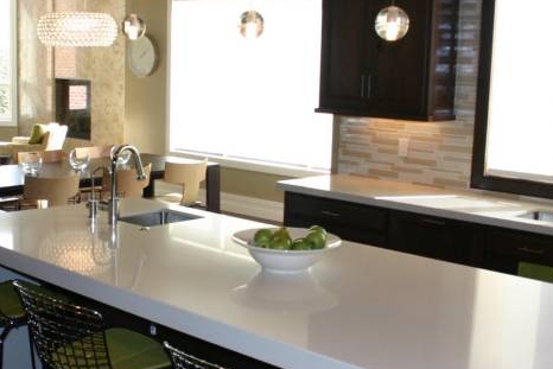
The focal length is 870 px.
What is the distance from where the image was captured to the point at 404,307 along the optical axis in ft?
9.26

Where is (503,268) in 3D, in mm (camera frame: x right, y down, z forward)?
(1200, 449, 4676)

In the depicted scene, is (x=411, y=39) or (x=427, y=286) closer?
(x=427, y=286)

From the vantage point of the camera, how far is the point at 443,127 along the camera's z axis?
567 centimetres

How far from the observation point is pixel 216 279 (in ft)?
10.2

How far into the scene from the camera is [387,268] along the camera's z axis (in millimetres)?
3379

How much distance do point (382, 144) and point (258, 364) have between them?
3148mm

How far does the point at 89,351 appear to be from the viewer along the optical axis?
3014 mm

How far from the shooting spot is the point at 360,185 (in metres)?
5.73

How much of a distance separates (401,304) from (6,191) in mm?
4162

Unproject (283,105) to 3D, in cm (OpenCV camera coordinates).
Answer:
(6, -81, 897)

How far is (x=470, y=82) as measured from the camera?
5.52 m

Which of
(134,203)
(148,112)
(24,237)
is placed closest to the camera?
(24,237)

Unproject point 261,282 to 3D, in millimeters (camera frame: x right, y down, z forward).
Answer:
(-53, 350, 3068)

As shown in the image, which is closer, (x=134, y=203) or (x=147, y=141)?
(x=134, y=203)

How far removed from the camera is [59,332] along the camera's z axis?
9.60ft

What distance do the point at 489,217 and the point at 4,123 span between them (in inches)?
382

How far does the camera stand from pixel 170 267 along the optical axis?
3.24 m

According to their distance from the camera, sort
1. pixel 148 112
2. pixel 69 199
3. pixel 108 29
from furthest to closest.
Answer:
pixel 148 112, pixel 108 29, pixel 69 199

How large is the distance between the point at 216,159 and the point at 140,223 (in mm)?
5436

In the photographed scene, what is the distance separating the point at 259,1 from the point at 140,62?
2065 millimetres

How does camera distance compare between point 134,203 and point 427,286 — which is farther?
point 134,203

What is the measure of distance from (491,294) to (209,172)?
490 cm
